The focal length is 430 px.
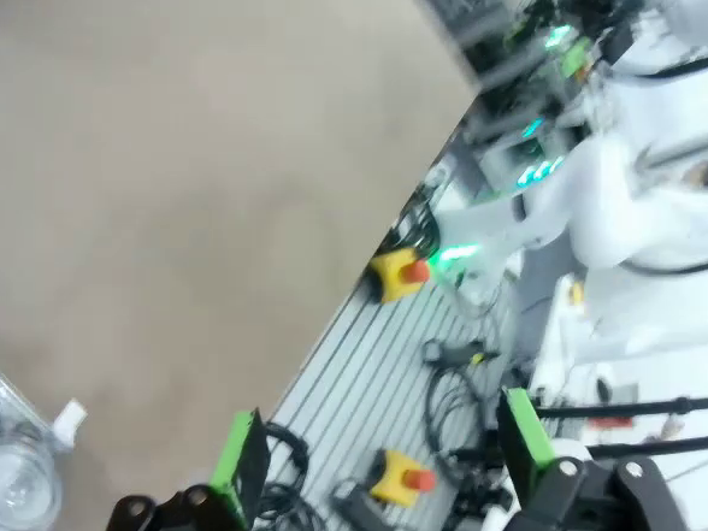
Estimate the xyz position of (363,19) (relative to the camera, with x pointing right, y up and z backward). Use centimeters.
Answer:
(1.2, 42.3, -66.8)

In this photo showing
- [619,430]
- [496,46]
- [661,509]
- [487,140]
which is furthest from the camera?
[487,140]

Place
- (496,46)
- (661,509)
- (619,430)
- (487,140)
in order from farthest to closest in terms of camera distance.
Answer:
(487,140) > (496,46) > (619,430) > (661,509)

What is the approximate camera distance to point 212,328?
410mm

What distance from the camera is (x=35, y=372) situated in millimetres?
286

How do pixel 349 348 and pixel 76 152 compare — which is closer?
pixel 76 152

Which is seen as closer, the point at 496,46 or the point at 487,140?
the point at 496,46

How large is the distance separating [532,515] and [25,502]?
23.9 centimetres

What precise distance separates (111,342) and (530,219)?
0.690 metres

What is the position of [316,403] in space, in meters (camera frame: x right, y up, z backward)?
(-0.059, -0.210, -0.637)

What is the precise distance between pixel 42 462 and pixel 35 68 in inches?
14.17

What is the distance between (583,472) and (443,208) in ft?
2.807

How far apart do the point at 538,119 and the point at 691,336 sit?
201.5cm

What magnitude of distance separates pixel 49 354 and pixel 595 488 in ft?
1.250

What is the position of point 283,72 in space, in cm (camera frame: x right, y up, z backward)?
(-9.3, 25.2, -52.7)

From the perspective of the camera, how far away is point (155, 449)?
13.55 inches

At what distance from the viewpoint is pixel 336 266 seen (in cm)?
53.4

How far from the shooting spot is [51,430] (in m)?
0.279

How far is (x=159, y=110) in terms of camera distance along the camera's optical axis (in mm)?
405

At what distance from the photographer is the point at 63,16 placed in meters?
0.333

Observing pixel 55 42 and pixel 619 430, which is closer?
pixel 55 42

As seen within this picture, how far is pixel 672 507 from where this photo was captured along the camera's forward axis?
6.6 centimetres

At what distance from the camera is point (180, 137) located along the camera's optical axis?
41.8 cm
